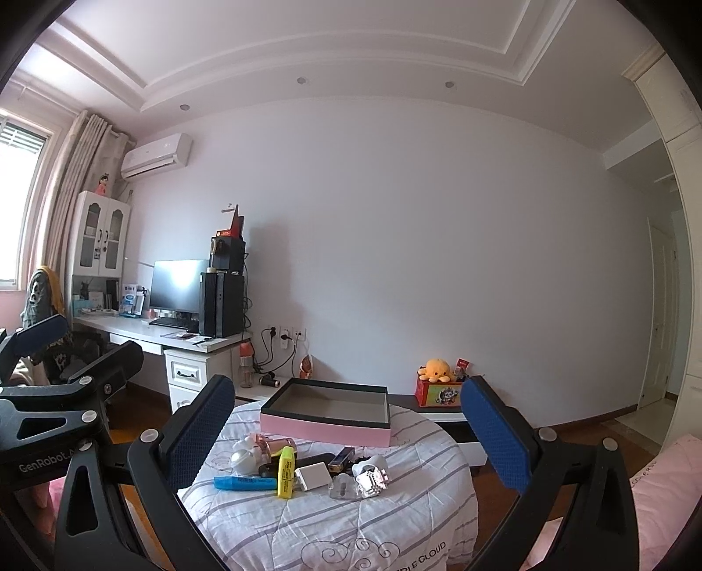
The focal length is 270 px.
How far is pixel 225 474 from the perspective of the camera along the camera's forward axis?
351 millimetres

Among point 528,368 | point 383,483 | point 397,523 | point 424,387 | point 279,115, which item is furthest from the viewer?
point 279,115

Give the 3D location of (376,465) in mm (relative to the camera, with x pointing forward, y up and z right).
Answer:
(385, -270, 51)

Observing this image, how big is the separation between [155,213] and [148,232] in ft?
0.565

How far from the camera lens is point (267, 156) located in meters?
1.736

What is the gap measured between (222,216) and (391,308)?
1.206 meters

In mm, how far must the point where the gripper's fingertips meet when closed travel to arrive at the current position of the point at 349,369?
1588

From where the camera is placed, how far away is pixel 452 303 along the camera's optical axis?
1.616 metres

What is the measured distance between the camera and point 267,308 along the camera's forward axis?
1.715 m

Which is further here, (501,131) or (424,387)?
(501,131)

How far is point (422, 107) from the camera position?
1.630 metres

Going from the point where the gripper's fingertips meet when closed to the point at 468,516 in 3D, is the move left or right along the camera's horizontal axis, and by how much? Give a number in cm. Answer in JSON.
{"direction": "right", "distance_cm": 17.9}

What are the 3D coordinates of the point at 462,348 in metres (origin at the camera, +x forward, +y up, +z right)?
(1.607, -0.300, 0.749)

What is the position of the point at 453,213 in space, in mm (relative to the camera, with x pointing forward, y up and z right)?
(1619, 576, 714)

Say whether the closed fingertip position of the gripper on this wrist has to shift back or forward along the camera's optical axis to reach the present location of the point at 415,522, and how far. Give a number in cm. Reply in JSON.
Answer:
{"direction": "forward", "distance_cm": 14.3}

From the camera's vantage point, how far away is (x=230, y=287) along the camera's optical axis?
146.6 cm

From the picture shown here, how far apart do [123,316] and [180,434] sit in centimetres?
242.2

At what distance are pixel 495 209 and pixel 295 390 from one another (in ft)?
5.598

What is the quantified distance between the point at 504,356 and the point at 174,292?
2.303 metres

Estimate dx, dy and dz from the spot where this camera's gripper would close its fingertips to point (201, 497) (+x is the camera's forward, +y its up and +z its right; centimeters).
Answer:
(15.1, -25.4, -21.4)

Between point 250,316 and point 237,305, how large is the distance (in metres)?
0.177

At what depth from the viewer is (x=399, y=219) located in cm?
165.0

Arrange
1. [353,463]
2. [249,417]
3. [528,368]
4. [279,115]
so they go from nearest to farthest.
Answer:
[353,463] → [249,417] → [528,368] → [279,115]

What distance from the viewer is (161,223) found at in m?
1.821

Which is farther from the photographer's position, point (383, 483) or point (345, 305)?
point (345, 305)

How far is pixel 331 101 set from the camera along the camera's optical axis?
1695mm

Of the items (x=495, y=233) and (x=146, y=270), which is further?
(x=146, y=270)
